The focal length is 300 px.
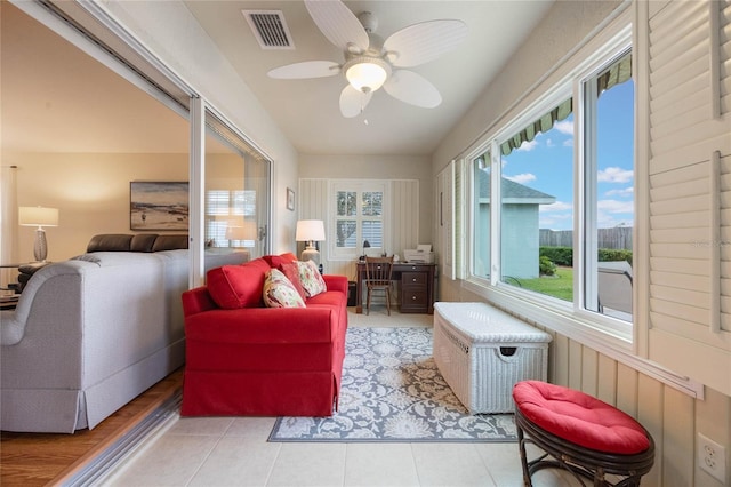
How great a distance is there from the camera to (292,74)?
1867mm

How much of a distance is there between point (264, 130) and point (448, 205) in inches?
93.9

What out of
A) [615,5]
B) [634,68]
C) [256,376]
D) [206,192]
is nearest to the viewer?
[634,68]

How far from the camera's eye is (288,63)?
2340 mm

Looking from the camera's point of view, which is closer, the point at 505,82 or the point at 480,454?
the point at 480,454

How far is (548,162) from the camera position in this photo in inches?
82.2

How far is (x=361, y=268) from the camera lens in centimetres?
438

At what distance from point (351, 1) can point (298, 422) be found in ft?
8.01

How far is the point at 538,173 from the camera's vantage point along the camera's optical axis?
7.29 ft

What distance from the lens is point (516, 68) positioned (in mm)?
2174

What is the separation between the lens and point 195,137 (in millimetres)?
2039

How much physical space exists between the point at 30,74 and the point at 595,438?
4.31 m

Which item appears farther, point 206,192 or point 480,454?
point 206,192

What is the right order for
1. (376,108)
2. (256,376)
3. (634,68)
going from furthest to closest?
(376,108) → (256,376) → (634,68)

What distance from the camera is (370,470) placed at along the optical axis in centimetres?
134

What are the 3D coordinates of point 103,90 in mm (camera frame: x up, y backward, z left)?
(1402, -2715, 2410)

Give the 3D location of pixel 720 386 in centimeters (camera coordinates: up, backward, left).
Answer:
(-39, -80, -96)

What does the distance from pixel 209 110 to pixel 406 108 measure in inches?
75.3

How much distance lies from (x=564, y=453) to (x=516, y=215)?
75.1 inches

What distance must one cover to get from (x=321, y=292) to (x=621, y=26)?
274 cm

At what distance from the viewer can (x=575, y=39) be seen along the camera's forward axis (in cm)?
156

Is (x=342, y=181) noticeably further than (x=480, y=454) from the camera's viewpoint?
Yes

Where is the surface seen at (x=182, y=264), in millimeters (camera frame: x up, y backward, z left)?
(-166, -2326, 1444)
